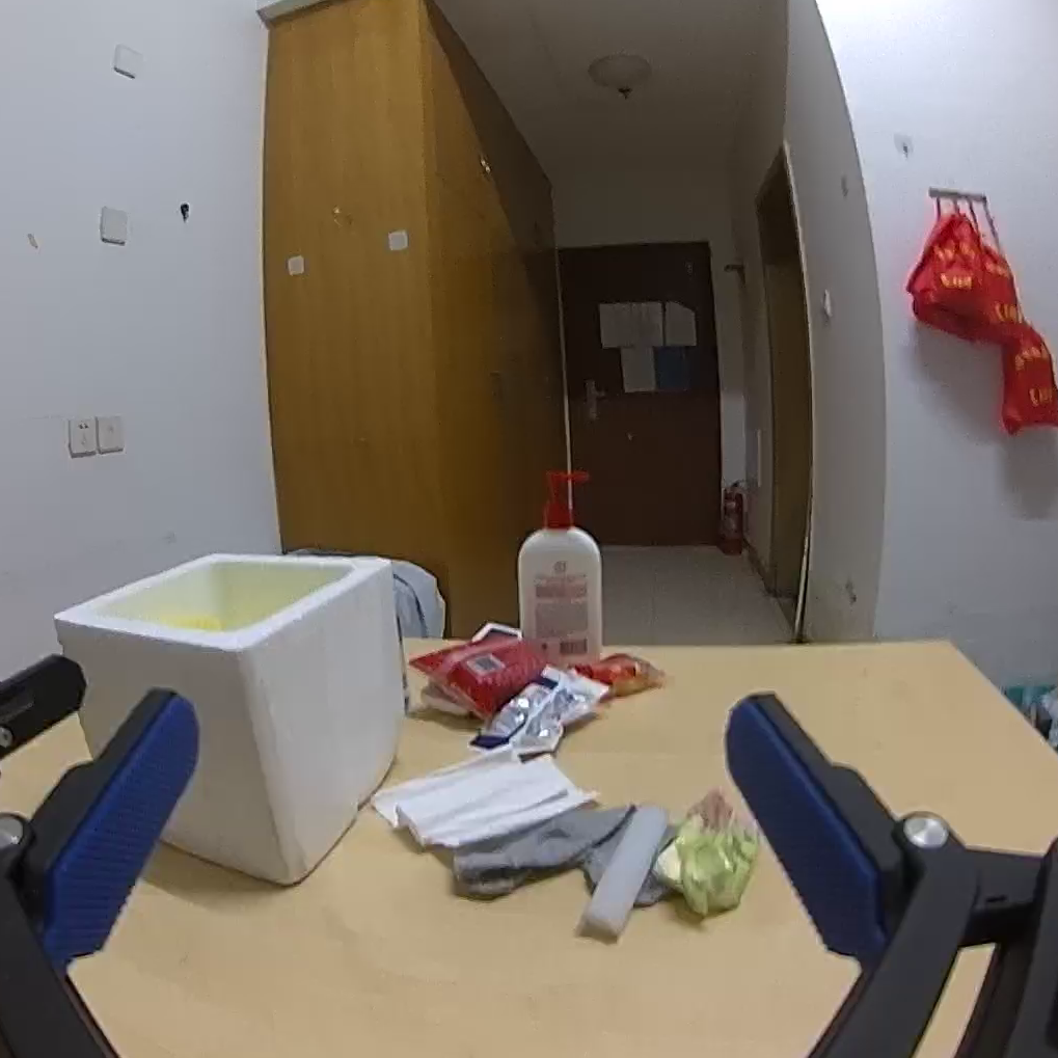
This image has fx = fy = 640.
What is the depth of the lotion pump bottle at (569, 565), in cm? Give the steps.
Actual span ≈ 8.2 cm
Edge pixels: (517, 566), (601, 565)
Span in pixels = √((601 − 517)² + (566 − 565)²) = 84 px
Depth = focal length × actual span / span in pixels = 640 × 8.2 / 84 = 62.5 cm
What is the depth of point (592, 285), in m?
4.089
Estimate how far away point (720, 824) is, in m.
0.322
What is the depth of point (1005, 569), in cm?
131.5
